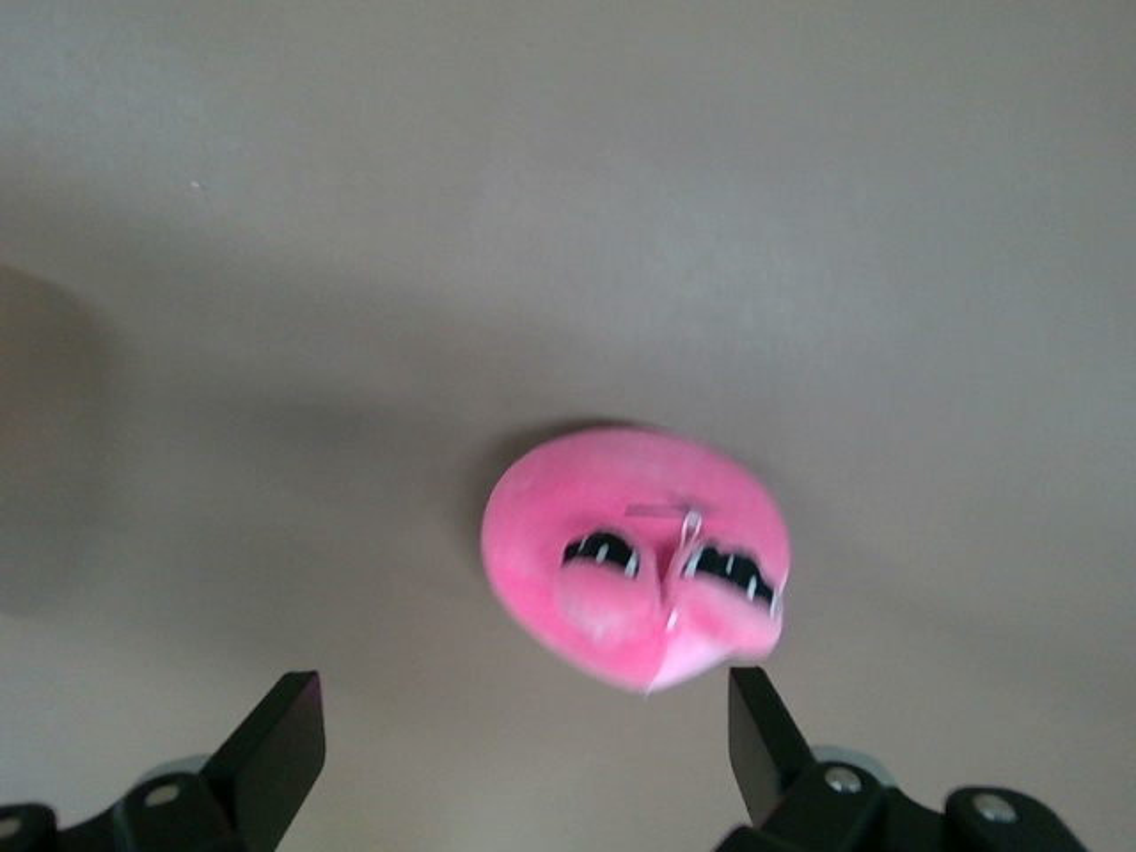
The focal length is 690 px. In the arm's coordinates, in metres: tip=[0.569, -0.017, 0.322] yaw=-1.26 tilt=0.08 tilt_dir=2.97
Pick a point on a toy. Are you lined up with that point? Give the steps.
Toy: pixel (629, 551)
Where the gripper would land: (563, 459)
Offset right in the image ≈ 0.033 m
Offset up in the image ≈ -0.023 m
Image right, in the arm's axes = (cos(yaw), sin(yaw)) = (cos(-1.26), sin(-1.26)) = (0.306, -0.952)
Image up, in the arm's axes = (-sin(yaw), cos(yaw)) = (0.952, 0.306)
Move = offset right × image right + offset up × image up = 0.033 × (0.306, -0.952) + (-0.023) × (0.952, 0.306) = (-0.012, -0.038) m
New position = tip + move = (0.569, -0.017) + (-0.012, -0.038) = (0.557, -0.055) m
Length of the move = √((-0.012)² + (-0.038)²) = 0.040 m
Lined up (within 0.02 m)? 0.040 ≥ 0.02, so no
